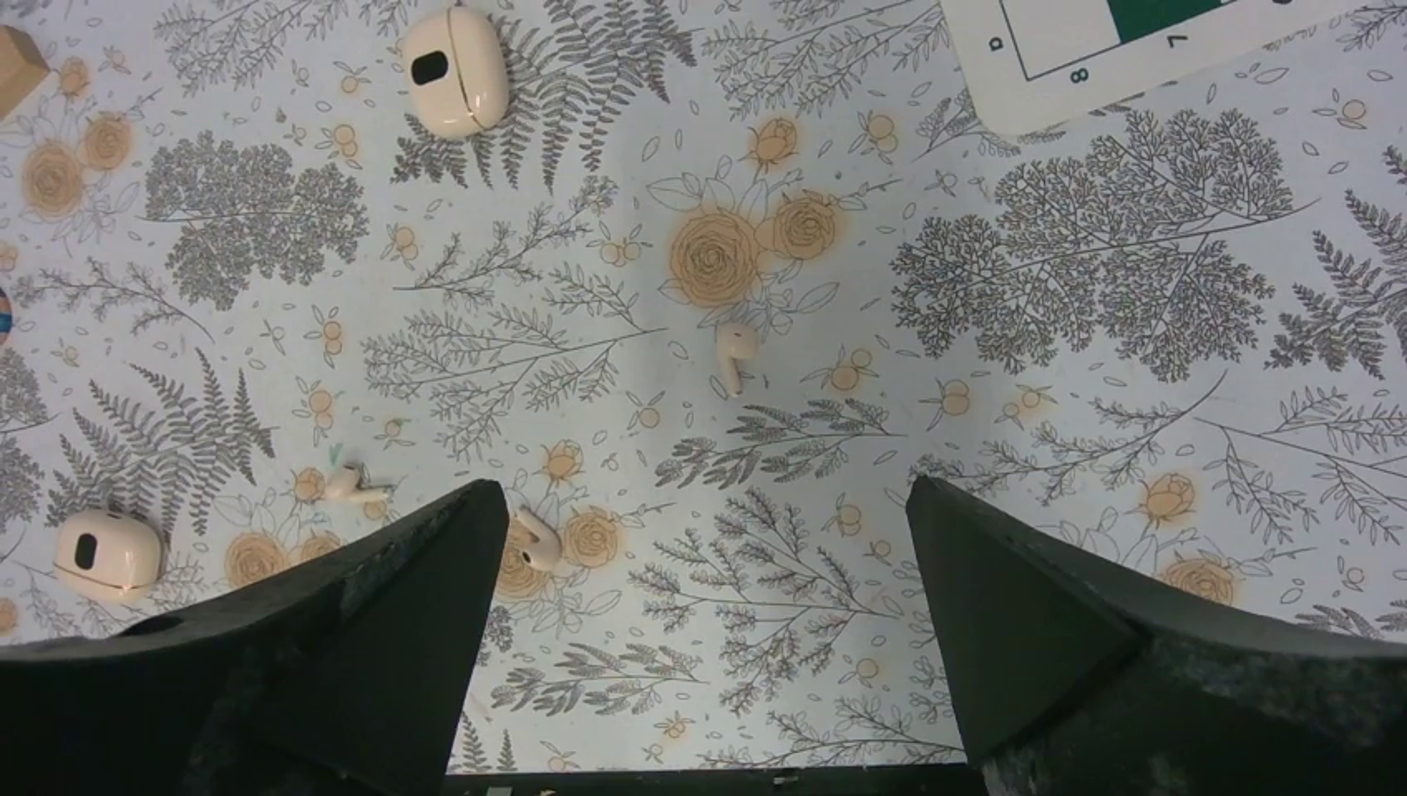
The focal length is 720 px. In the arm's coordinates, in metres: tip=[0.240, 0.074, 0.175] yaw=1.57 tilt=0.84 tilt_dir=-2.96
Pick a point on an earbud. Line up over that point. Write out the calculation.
Earbud: at (735, 332)
Spot straight below the gripper: (788, 427)
Gap right in the picture: about -0.022 m
Gap up in the picture: about 0.042 m
Picture right, in the arm's axes = (cos(yaw), sin(yaw)) = (cos(1.57), sin(1.57)) = (0.001, 1.000)
Picture up, in the arm's axes = (-sin(yaw), cos(yaw)) = (-1.000, 0.001)
Move = gap right * picture right + gap up * picture up = -0.022 * (0.001, 1.000) + 0.042 * (-1.000, 0.001) = (-0.042, -0.022) m
New position = tip + move = (0.240, 0.074) + (-0.042, -0.022) = (0.198, 0.052) m
Length of the move = sqrt((-0.042)^2 + (-0.022)^2) = 0.047 m
Lined up before the move (within 0.02 m)? 0.047 >= 0.02, so no
